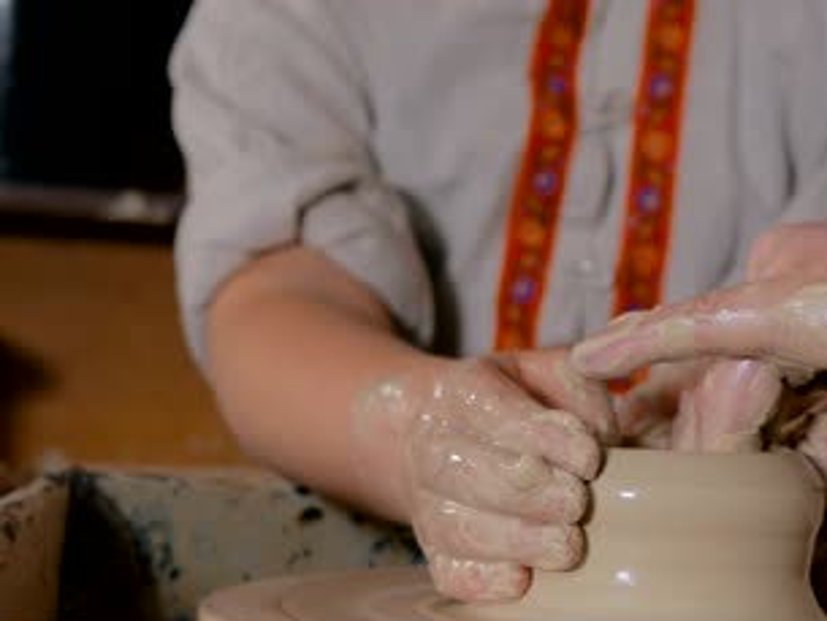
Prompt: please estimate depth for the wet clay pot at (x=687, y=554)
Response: 85.3 cm

